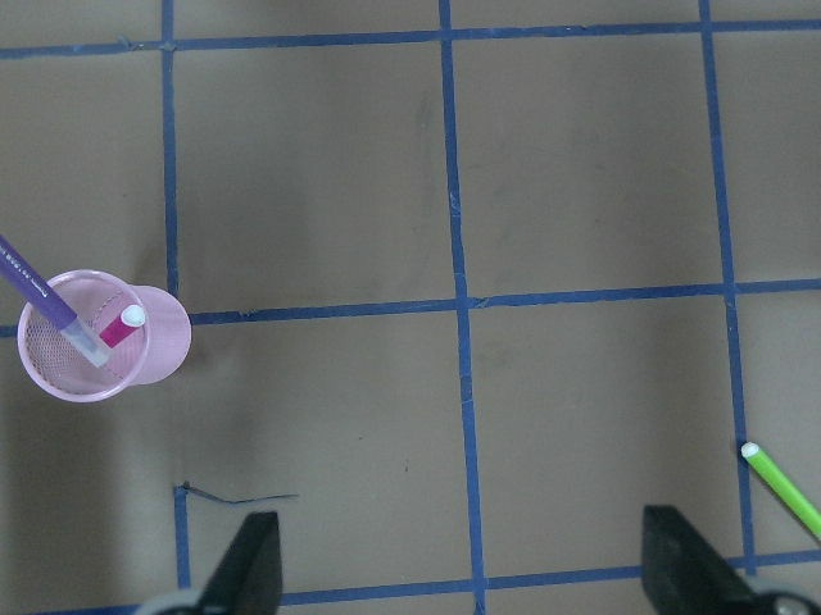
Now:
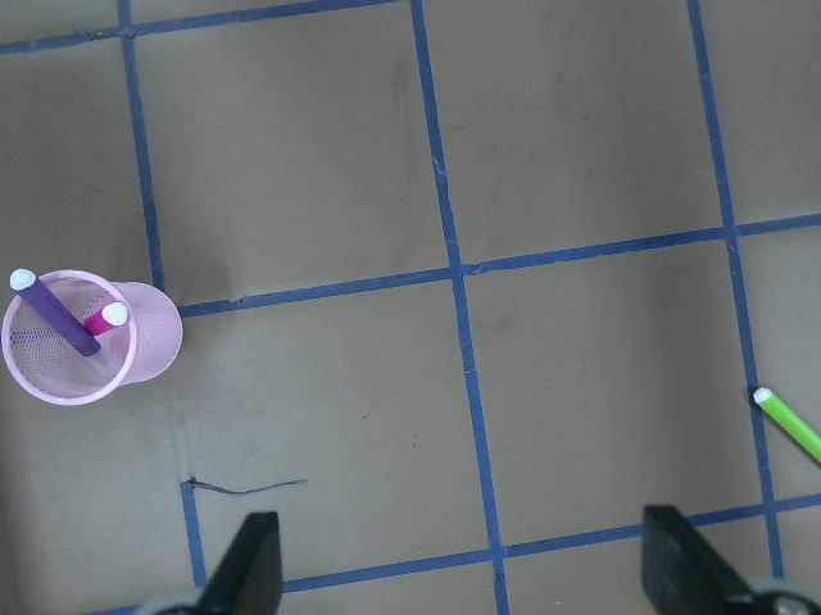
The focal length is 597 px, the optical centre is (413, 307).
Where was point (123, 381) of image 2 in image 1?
[132, 382]
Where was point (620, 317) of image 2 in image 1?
[617, 361]
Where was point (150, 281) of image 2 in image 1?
[165, 287]
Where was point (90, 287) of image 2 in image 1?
[108, 288]
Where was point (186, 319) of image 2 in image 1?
[196, 327]
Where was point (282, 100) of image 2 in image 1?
[310, 125]
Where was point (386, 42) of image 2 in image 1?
[414, 79]
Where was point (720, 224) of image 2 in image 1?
[720, 281]
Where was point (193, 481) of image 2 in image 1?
[186, 486]
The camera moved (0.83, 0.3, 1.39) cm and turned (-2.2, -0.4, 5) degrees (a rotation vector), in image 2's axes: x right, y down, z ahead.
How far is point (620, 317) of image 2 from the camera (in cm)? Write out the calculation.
Same point in image 1: (617, 361)
Lens distortion: small
Without the rotation = (617, 361) rotated by (2.2, 0.4, -5) degrees = (624, 320)
Disparity in x = 624 - 620 = 4 px, too small to triangulate
Depth by eye ~ 50.8 cm
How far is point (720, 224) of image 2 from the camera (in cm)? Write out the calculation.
Same point in image 1: (720, 281)
Lens distortion: small
Without the rotation = (720, 281) rotated by (2.2, 0.4, -5) degrees = (722, 231)
Disparity in y = 231 - 224 = 7 px, too small to triangulate
Depth by eye ~ 51.2 cm
